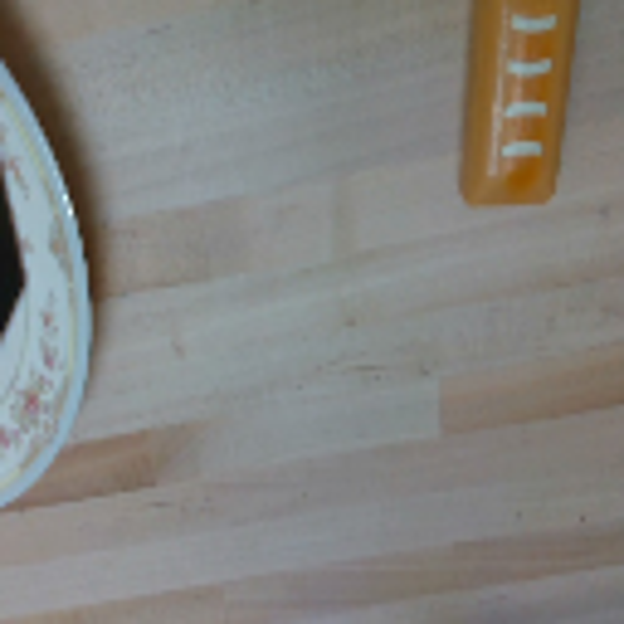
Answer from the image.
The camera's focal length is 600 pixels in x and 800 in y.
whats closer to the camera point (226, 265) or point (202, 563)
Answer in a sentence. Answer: Between point (202, 563) and point (226, 265), the nearer to the camera turns out to be point (226, 265).
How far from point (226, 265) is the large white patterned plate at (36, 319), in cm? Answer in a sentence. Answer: Measured in 3D, the distance from the large white patterned plate at (36, 319) to point (226, 265) is 10.7 centimetres.
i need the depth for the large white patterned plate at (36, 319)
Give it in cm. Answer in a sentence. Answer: The depth of the large white patterned plate at (36, 319) is 33.6 centimetres.
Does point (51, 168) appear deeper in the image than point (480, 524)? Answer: No
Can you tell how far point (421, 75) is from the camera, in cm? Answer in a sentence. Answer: Point (421, 75) appears at a camera distance of 30.5 centimetres.
